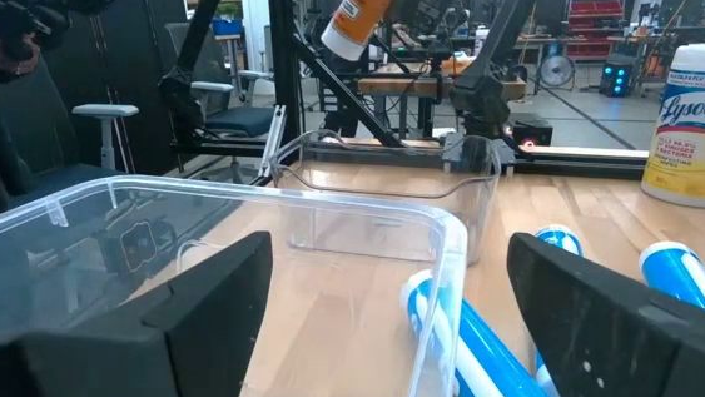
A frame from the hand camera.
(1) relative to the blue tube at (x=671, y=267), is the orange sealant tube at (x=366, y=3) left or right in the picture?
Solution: left
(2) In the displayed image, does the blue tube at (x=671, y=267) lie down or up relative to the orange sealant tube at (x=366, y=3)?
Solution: down
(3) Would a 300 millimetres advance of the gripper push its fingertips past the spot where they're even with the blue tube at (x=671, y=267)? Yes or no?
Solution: yes
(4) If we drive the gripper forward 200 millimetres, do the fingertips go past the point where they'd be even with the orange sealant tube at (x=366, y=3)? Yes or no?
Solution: no
